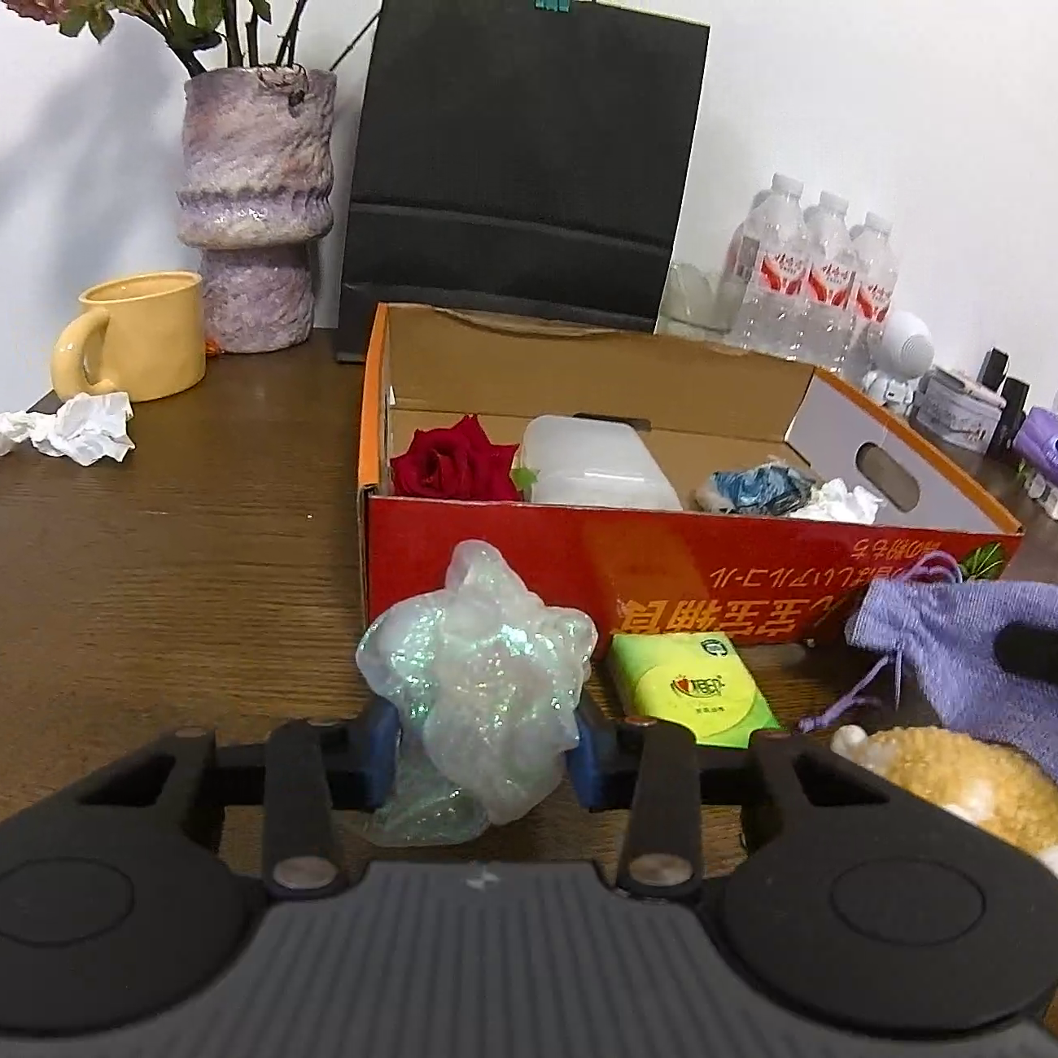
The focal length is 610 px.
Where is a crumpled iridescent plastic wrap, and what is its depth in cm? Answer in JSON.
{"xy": [480, 676], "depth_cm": 12.4}
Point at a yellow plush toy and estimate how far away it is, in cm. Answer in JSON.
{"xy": [977, 794], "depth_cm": 12.1}
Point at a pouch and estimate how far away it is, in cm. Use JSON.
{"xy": [986, 662], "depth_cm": 16.3}
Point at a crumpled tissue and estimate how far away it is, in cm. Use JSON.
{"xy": [57, 428], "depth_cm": 29.8}
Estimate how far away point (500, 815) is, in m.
0.129
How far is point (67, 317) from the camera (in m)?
0.517
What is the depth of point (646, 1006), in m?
0.040
